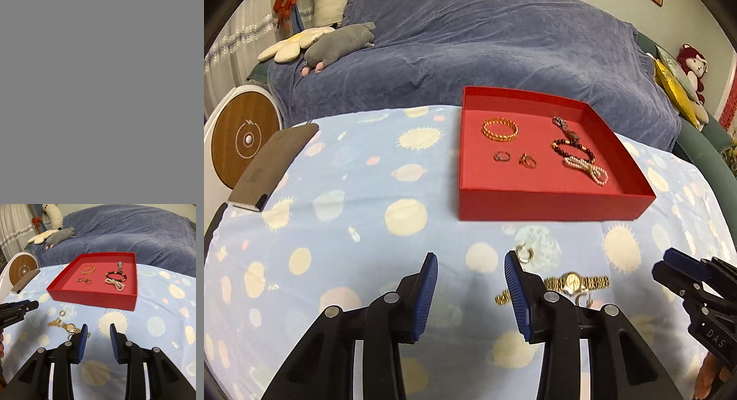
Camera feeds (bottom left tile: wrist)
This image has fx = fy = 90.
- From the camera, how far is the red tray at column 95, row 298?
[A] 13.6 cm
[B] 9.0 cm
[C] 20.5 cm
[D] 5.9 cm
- [C]
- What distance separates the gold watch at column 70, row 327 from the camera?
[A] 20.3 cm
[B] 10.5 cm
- [A]
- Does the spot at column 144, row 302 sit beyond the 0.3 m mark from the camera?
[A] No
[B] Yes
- [A]
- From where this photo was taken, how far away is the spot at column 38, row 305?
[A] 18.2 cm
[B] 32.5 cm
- [A]
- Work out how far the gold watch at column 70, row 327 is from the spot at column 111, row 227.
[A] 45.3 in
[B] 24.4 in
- [A]
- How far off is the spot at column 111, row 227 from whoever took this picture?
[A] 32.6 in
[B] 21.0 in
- [A]
